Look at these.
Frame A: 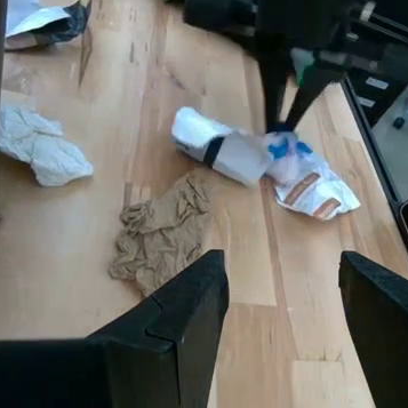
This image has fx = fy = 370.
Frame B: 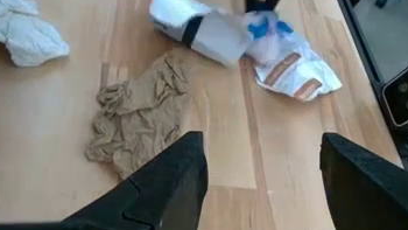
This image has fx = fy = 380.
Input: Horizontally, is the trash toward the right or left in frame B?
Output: Left.
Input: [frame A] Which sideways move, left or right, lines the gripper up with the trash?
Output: Left.
